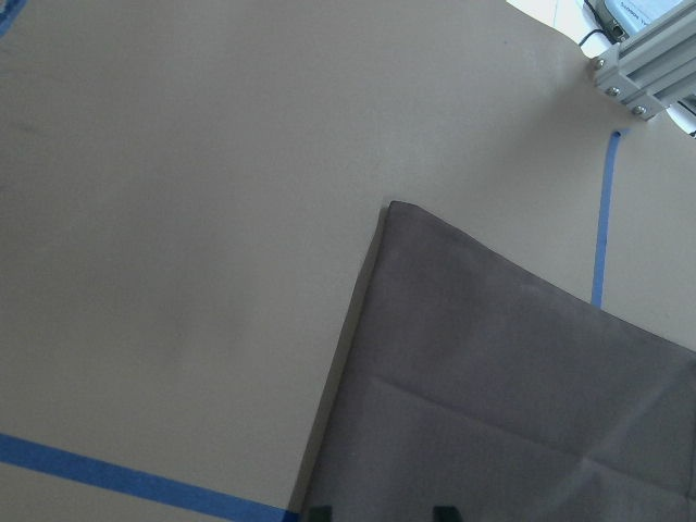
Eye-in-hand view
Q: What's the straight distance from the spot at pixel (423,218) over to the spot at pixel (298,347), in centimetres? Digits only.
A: 11.6
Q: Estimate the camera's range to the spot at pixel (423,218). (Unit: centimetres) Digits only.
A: 31.8
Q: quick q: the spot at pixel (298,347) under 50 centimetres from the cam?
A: yep
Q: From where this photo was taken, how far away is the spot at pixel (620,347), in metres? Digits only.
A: 0.366
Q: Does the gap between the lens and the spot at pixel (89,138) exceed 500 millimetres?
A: nope
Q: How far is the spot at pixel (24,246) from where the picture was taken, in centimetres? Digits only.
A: 22.3
